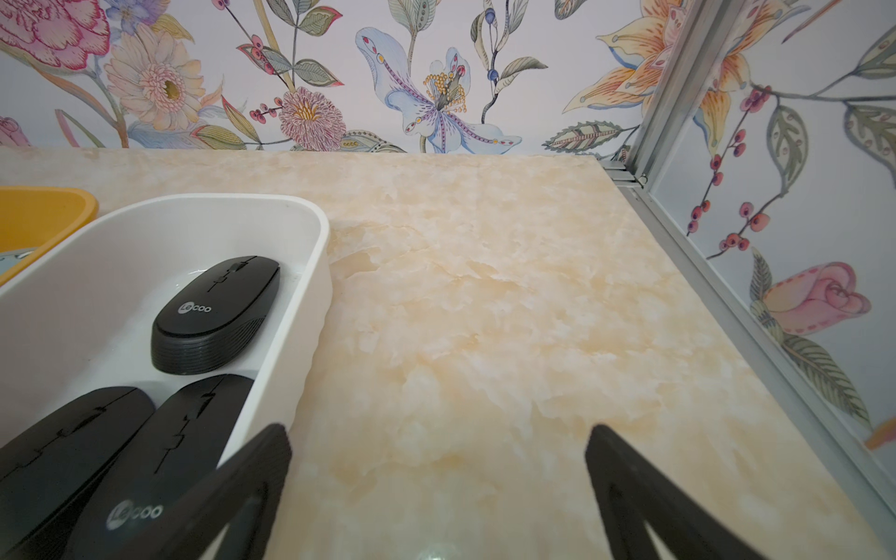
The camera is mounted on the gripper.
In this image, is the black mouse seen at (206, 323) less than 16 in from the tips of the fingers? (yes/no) yes
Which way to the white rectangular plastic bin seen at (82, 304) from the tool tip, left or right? left
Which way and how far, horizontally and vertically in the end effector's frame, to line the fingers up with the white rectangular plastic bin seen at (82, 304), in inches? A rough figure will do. left: 9 in, then down: 1 in
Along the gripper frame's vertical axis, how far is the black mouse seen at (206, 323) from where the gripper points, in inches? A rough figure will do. down: 1 in
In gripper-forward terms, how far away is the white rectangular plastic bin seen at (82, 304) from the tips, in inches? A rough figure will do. 4 in
